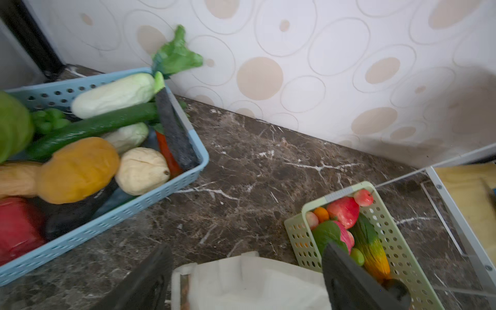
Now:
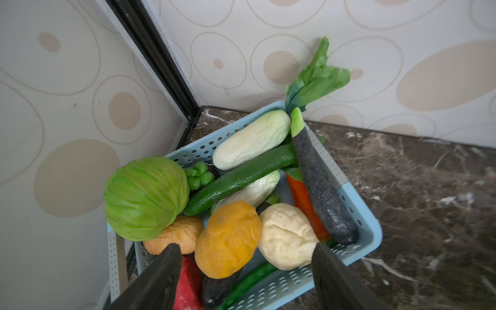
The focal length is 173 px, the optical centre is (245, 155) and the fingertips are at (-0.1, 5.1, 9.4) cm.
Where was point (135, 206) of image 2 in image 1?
out of view
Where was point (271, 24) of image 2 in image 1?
out of view
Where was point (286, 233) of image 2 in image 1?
[140, 163]
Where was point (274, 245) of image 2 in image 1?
[129, 173]
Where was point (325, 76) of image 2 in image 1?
[184, 55]
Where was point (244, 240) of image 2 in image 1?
[95, 164]
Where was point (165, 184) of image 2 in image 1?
out of view
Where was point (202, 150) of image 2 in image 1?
[57, 97]
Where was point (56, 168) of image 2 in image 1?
out of view
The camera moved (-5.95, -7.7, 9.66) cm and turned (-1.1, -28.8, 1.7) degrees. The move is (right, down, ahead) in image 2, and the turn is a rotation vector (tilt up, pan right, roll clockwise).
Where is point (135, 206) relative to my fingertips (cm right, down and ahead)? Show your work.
In image 1: out of view, so can't triangulate
Depth ≈ 17.9 cm
Right of the camera ≈ -11.4 cm
Down from the camera ≈ 5.0 cm
Offset = (right, down, depth) − fingertips = (-11.4, 5.0, 17.9) − (-0.1, 5.1, 9.4) = (-11.3, -0.1, 8.5) cm
If I closed now, would that point be between the fingertips? no
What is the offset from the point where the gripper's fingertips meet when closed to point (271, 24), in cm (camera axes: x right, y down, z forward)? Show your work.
In image 1: out of view, so can't triangulate
Depth ≈ 23.3 cm
Right of the camera ≈ 3.5 cm
Down from the camera ≈ -16.5 cm
Offset = (right, down, depth) − fingertips = (3.5, -16.5, 23.3) − (-0.1, 5.1, 9.4) = (3.6, -21.6, 13.9) cm
If I closed now, would that point be between the fingertips? no
